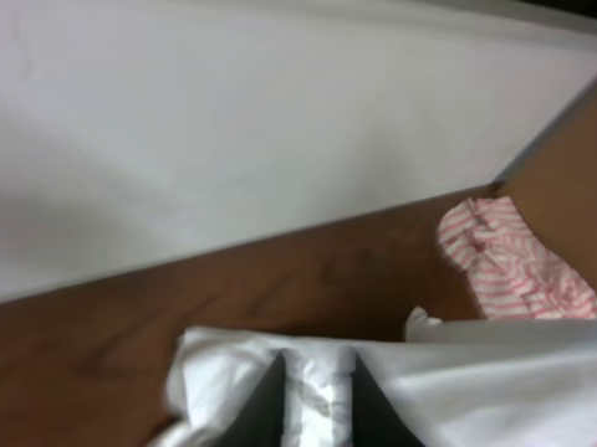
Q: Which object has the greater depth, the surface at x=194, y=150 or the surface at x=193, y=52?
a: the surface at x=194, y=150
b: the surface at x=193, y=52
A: a
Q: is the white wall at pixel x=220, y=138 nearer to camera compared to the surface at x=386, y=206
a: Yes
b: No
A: a
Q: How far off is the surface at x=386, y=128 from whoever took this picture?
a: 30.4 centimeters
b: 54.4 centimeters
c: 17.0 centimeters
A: b
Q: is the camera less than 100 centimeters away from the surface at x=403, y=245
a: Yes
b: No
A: a
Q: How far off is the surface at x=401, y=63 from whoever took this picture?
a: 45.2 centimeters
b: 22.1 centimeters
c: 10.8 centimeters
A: a
